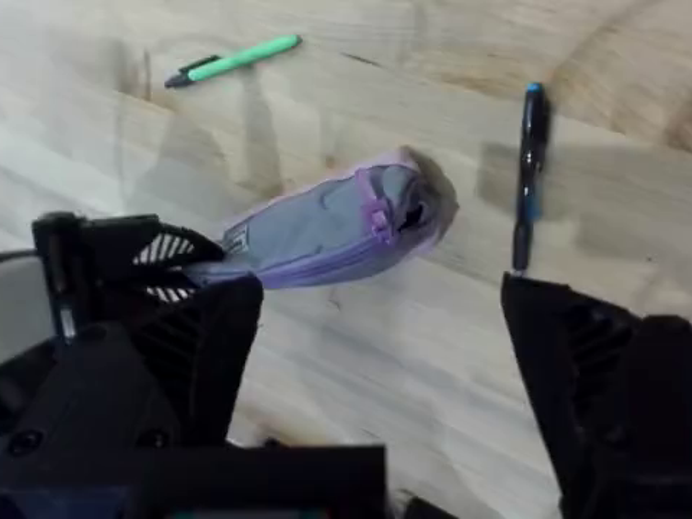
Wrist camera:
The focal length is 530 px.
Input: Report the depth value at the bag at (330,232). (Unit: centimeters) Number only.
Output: 35.4
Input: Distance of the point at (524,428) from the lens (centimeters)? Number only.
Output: 43.4
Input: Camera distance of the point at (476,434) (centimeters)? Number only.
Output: 45.9
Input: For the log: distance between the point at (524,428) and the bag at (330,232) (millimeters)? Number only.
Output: 239
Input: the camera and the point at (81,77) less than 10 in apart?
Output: no
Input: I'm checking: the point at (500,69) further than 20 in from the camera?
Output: no
